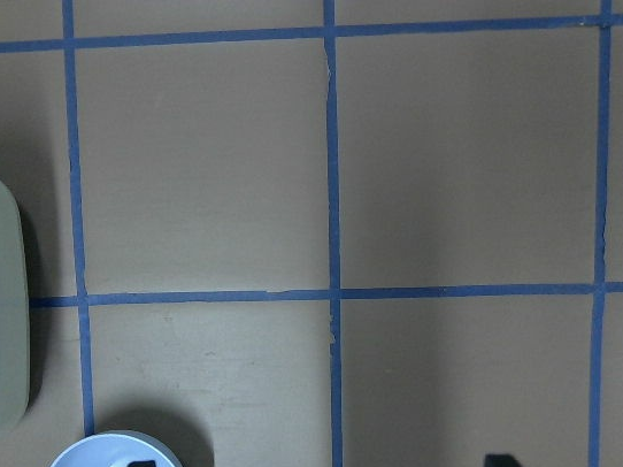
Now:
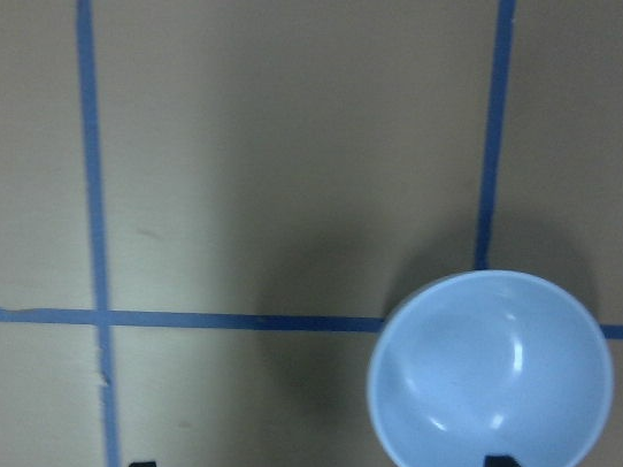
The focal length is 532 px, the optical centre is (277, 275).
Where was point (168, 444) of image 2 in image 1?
[264, 407]
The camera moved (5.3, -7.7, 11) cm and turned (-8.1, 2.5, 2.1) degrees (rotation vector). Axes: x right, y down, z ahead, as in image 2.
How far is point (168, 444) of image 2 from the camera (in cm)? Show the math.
Same point in image 1: (264, 407)
Lens distortion: small
Without the rotation = (264, 407) rotated by (8.1, -2.5, -2.1) degrees = (245, 330)
Disparity in y = 330 - 444 = -114 px
Pixels from centre = 330 - 275 = 55 px
Depth = (focal length * move down - pixels from centre * move ahead) / disparity = (532 * (-7.7) - 55 * 11) / (-114) = (-4096.4 - 605) / (-114) = -4701.4 / (-114) = 41.2 cm
